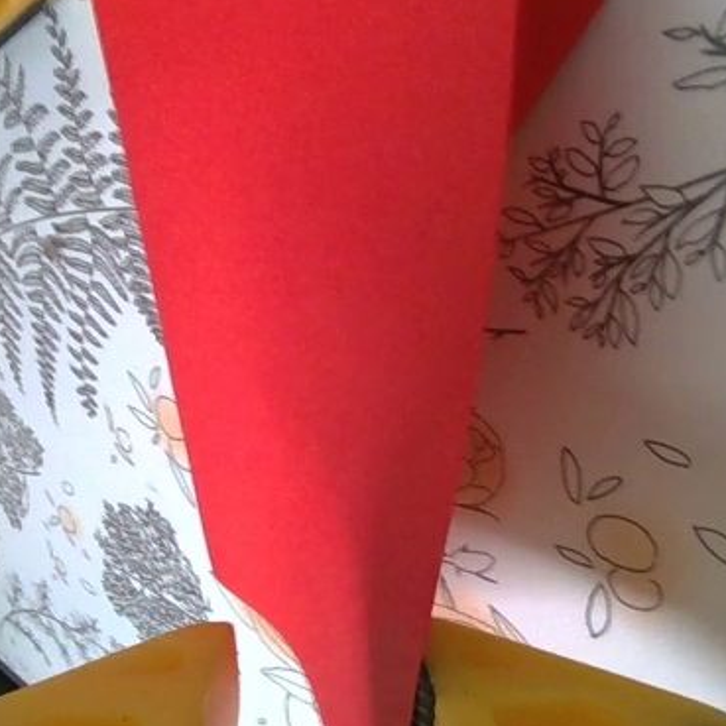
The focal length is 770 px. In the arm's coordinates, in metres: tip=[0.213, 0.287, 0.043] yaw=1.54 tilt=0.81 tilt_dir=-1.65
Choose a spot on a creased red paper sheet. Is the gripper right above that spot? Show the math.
Creased red paper sheet: pixel (315, 50)
Where the gripper would land: (474, 538)
Offset right in the image ≈ -0.016 m
Offset up in the image ≈ 0.068 m
Image right, in the arm's axes = (cos(yaw), sin(yaw)) = (cos(1.54), sin(1.54)) = (0.031, 1.000)
Image up, in the arm's axes = (-sin(yaw), cos(yaw)) = (-1.000, 0.031)
Move = offset right × image right + offset up × image up = -0.016 × (0.031, 1.000) + 0.068 × (-1.000, 0.031) = (-0.068, -0.014) m
Goal = tip + move = (0.213, 0.287) + (-0.068, -0.014) = (0.145, 0.273) m
Length of the move = √((-0.068)² + (-0.014)²) = 0.069 m
Lined up (within 0.02 m)? 0.069 ≥ 0.02, so no
